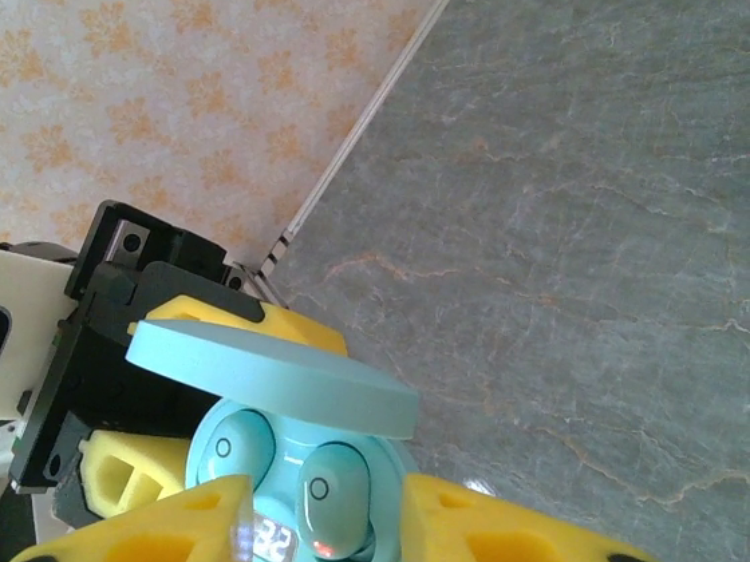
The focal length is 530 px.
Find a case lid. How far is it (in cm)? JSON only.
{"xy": [304, 383], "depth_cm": 7.8}
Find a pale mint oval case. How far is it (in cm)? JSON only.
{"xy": [308, 419], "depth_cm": 7.8}
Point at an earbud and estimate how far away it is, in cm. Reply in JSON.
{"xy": [239, 447], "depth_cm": 11.2}
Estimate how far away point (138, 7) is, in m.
0.545
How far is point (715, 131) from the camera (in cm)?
37.2
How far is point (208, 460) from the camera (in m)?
0.116
